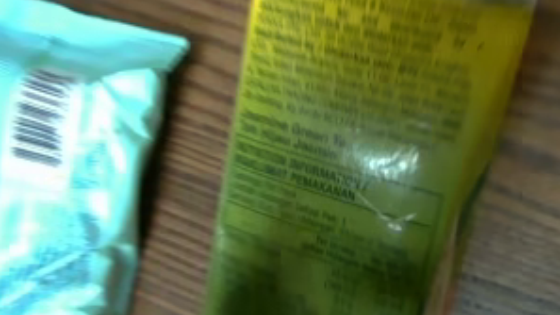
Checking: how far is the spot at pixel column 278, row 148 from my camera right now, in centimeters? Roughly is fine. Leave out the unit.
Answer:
10
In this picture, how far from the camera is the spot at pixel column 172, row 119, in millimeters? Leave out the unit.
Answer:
172
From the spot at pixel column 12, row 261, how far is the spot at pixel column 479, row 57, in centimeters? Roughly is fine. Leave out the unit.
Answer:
13
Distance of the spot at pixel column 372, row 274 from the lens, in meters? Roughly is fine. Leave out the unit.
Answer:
0.09
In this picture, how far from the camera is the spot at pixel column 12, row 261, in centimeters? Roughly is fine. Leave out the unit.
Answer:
17
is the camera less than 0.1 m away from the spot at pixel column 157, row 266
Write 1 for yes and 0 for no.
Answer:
0
